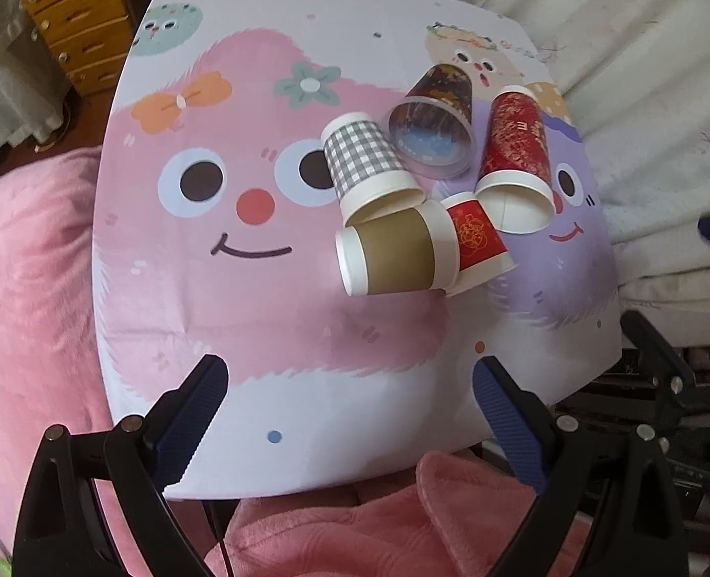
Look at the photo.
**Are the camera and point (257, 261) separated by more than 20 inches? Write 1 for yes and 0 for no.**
0

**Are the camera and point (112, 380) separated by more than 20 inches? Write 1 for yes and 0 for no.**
0

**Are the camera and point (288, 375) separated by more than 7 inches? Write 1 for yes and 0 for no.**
1

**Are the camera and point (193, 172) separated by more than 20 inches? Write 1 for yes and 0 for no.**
0

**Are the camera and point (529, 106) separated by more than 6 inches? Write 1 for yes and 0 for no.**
1

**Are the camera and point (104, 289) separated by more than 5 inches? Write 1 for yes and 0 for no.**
1

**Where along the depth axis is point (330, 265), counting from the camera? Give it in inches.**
11.8 inches.

